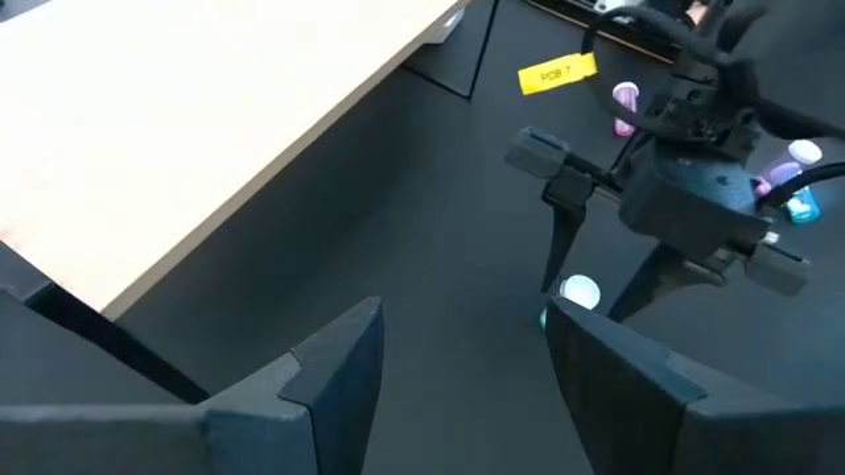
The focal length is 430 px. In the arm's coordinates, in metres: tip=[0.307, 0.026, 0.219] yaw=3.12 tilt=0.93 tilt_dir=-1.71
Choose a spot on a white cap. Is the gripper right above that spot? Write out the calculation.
White cap: at (578, 289)
Where the gripper would land: (392, 440)
Error right in the picture ≈ 0.124 m
Error up in the picture ≈ 0.094 m
Picture right, in the arm's axes = (cos(yaw), sin(yaw)) = (cos(3.12), sin(3.12)) = (-1.000, 0.022)
Picture up, in the arm's axes = (-sin(yaw), cos(yaw)) = (-0.022, -1.000)
Move = error right · picture right + error up · picture up = 0.124 · (-1.000, 0.022) + 0.094 · (-0.022, -1.000) = (-0.126, -0.091) m
Goal = tip + move = (0.307, 0.026) + (-0.126, -0.091) = (0.181, -0.065) m
Length of the move = √((-0.126)² + (-0.091)²) = 0.155 m
Lined up (within 0.02 m)? 0.155 ≥ 0.02, so no
